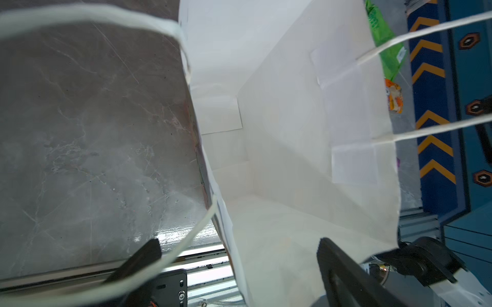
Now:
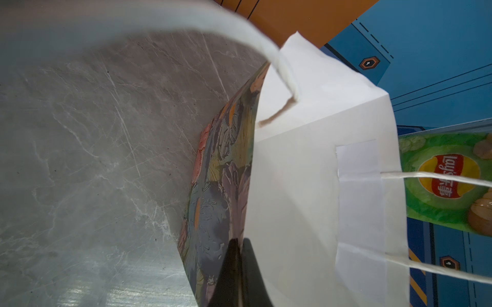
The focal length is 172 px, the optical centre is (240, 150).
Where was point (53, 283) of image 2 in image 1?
[103, 174]
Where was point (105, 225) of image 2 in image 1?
[125, 127]
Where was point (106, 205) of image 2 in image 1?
[120, 111]
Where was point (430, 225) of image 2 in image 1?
[452, 78]
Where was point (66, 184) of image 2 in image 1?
[80, 99]
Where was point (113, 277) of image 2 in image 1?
[147, 166]
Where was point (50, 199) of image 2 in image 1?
[73, 113]
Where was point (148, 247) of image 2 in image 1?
[167, 140]
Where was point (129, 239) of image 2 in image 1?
[149, 136]
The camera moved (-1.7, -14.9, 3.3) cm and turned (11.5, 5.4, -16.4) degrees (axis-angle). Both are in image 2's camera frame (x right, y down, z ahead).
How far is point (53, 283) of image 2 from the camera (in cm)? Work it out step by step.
Match in image 1: (103, 174)
Lens distortion: small, but non-square pixels can throw off triangulation
Estimated depth ≈ 23.6 cm
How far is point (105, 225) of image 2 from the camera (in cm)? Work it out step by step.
Match in image 1: (125, 127)
Lens distortion: small, but non-square pixels can throw off triangulation
Estimated depth ≈ 26.8 cm
